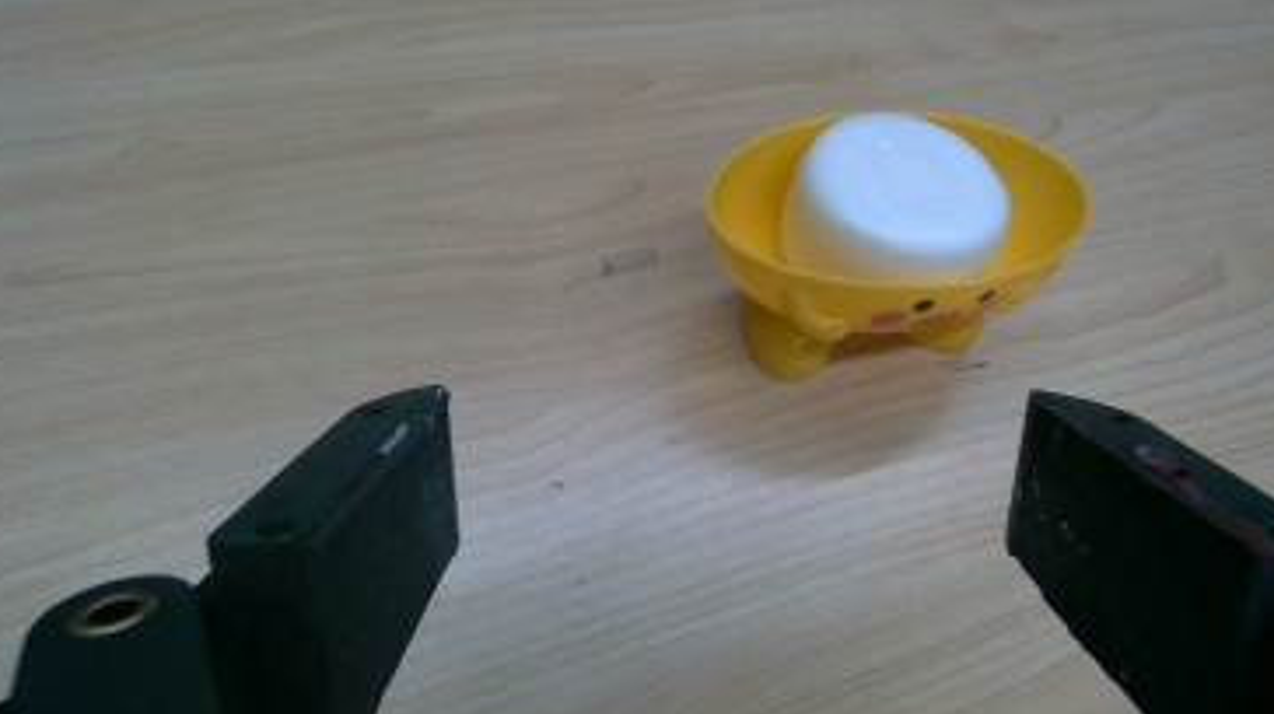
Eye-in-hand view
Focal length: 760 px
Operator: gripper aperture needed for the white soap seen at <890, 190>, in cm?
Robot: 6.5
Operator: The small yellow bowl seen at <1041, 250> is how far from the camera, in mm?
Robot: 236
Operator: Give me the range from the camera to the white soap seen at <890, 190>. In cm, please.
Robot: 21.9
